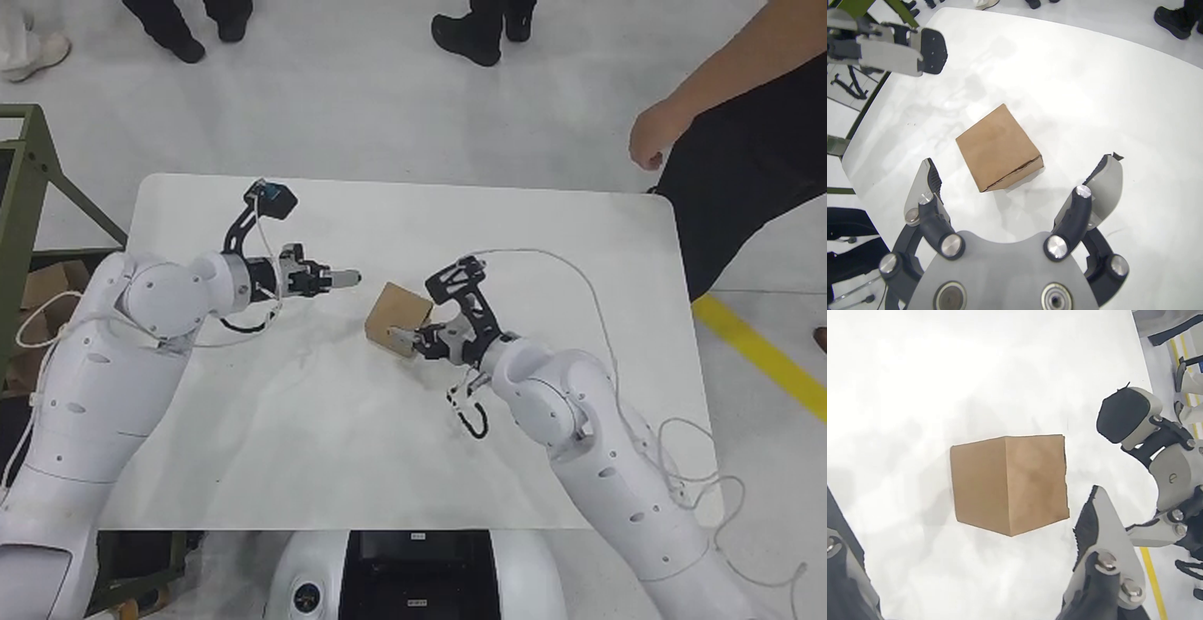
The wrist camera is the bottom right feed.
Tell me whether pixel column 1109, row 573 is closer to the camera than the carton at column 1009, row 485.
yes
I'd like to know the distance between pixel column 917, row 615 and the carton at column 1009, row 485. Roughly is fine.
15 cm
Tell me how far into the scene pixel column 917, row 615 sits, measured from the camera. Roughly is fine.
22 cm
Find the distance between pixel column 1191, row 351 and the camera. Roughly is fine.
279 cm
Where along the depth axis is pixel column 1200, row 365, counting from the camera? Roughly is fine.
276 cm
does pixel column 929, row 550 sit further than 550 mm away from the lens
no
